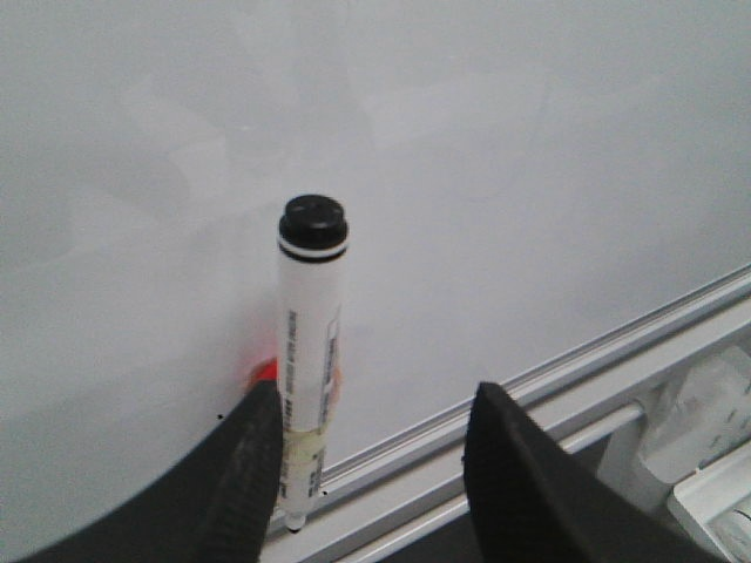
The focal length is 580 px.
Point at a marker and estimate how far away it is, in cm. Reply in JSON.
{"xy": [313, 229], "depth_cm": 12.0}
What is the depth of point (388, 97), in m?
0.143
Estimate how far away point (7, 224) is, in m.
0.121
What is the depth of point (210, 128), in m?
0.128
